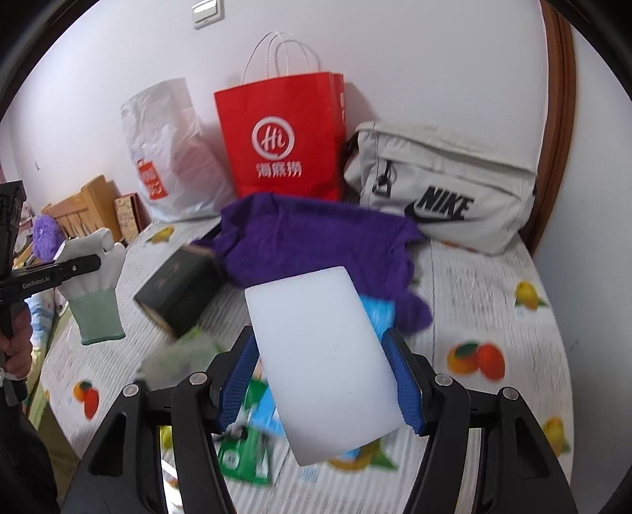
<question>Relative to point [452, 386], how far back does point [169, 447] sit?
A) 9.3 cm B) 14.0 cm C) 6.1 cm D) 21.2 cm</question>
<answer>A)</answer>
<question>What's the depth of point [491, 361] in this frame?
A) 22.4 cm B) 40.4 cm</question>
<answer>A)</answer>
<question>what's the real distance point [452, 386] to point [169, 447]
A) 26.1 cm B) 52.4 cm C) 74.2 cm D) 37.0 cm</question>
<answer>A)</answer>
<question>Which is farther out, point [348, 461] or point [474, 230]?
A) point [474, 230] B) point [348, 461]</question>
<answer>A)</answer>
